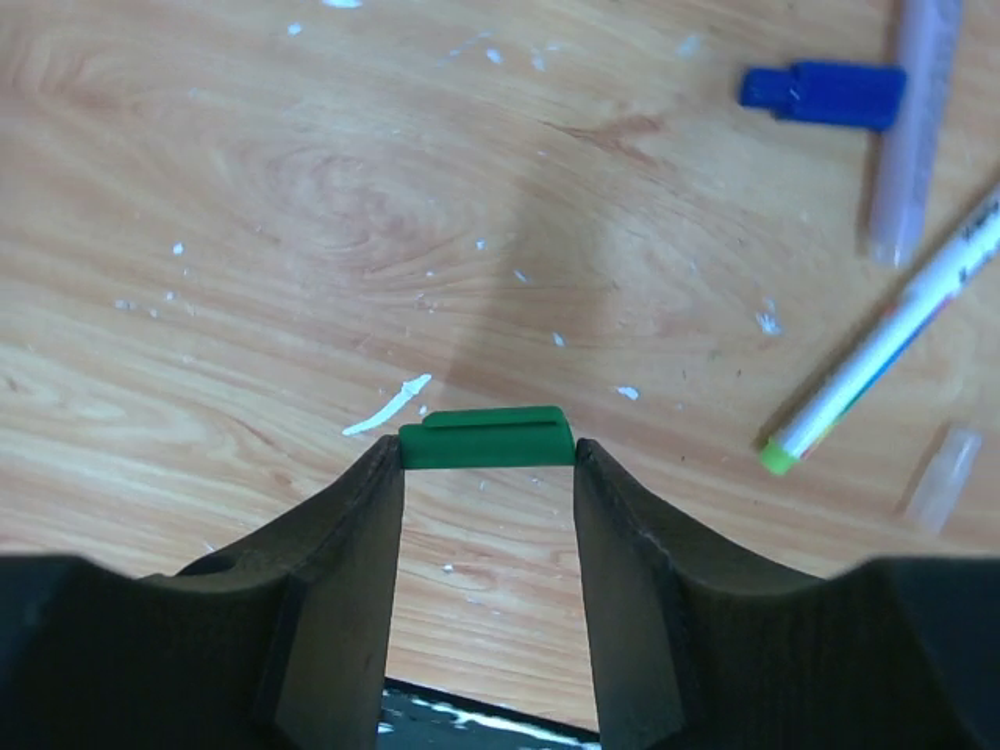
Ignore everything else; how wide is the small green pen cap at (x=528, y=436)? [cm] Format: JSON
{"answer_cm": 1.3}
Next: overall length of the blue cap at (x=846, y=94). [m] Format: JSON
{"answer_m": 0.034}
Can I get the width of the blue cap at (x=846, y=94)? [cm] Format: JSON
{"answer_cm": 1.3}
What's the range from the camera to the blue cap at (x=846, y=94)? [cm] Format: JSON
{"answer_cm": 13.5}
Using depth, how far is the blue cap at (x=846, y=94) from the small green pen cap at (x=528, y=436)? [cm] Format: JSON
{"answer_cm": 10.5}
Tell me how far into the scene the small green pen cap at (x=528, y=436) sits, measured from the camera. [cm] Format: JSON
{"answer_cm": 13.6}
